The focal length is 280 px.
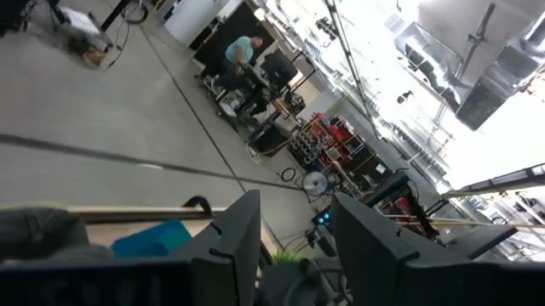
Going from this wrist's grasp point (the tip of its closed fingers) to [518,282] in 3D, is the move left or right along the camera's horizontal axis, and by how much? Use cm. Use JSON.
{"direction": "right", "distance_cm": 2.3}

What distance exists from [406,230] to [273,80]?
11.235 ft

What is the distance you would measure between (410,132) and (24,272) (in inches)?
183.27

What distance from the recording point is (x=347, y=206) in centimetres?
9.1

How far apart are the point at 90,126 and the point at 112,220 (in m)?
1.68

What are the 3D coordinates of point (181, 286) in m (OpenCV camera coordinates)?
(-0.012, 0.017, 0.036)

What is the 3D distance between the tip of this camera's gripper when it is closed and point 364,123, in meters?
4.48

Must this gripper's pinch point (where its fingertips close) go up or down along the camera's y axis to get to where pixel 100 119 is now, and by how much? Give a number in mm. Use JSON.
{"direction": "up", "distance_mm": 284}

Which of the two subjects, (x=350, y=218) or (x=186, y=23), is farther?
(x=186, y=23)

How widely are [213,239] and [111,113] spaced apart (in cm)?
244.4

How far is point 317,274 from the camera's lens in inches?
11.66

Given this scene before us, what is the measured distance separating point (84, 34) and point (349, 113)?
11.359 feet

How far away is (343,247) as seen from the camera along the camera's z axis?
0.09 m

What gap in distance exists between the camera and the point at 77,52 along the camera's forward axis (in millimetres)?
2323

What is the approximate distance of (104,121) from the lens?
6.570 ft

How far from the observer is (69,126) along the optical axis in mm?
1729

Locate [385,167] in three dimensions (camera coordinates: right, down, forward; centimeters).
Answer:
(171.0, 17.2, 425.8)

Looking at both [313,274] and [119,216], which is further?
[119,216]

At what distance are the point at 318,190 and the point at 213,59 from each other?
8.275 feet

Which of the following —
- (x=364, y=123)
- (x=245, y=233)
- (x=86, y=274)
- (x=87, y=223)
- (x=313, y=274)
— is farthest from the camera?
(x=364, y=123)

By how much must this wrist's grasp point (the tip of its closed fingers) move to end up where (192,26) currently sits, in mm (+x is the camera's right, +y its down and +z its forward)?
(-1333, -2085, 4268)

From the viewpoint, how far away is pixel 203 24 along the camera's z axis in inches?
172.06

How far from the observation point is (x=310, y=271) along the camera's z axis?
0.29 m

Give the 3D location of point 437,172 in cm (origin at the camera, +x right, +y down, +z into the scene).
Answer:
(244.8, 25.8, 412.8)

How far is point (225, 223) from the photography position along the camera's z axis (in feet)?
0.25

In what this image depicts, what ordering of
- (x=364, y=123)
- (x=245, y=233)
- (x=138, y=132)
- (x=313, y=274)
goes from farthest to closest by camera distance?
(x=364, y=123) → (x=138, y=132) → (x=313, y=274) → (x=245, y=233)
